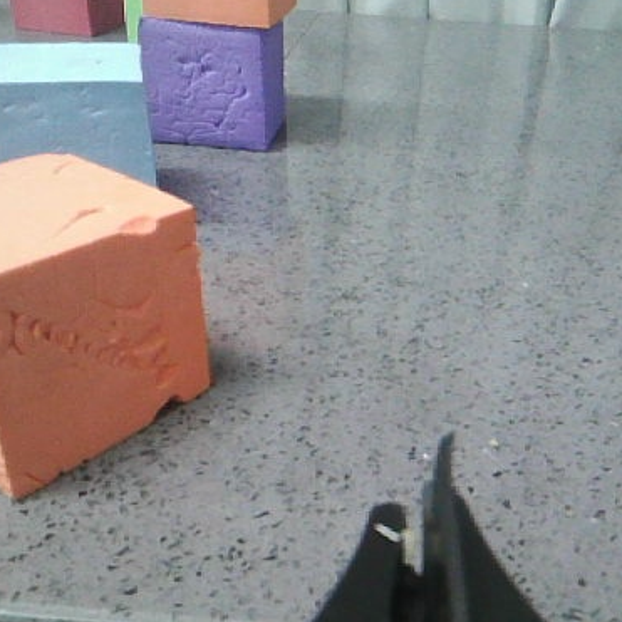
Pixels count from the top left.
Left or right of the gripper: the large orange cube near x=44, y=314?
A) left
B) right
A)
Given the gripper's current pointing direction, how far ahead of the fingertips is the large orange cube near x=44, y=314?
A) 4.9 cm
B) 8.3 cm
B)
